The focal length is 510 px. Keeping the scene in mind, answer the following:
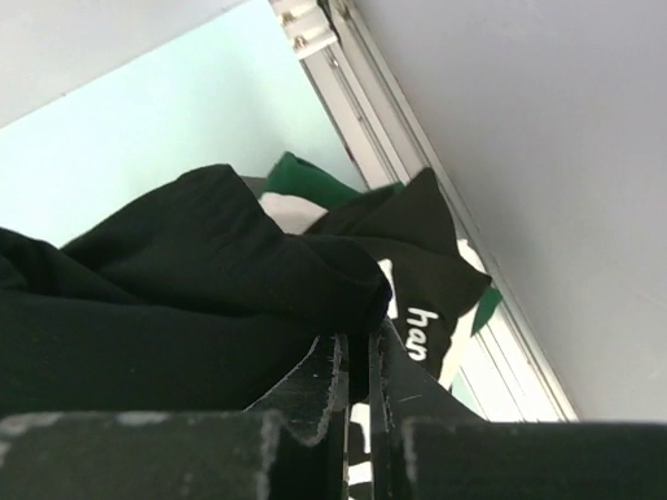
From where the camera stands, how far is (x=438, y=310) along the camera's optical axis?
0.909 feet

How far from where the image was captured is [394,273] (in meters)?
0.27

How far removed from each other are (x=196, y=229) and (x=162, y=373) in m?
0.05

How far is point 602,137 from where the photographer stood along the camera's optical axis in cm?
22.1

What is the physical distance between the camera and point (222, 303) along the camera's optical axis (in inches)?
6.78

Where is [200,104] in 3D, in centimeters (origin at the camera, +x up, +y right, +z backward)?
(15.4, -14.0, -54.8)

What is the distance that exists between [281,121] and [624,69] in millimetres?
387

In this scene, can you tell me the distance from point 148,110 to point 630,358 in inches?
19.79

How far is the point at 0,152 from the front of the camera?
55.6 cm

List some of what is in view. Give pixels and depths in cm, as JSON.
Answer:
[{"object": "aluminium frame post", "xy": [373, 118], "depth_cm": 53.3}]

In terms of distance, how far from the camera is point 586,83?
0.21m

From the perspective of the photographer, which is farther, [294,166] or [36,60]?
[36,60]

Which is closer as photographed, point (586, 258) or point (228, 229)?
point (228, 229)

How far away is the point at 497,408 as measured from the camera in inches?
18.53

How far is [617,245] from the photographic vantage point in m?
0.25

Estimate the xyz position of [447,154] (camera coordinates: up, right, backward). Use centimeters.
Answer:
(9.1, 10.8, -48.0)

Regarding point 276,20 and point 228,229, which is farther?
point 276,20

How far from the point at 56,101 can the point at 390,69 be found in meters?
0.35
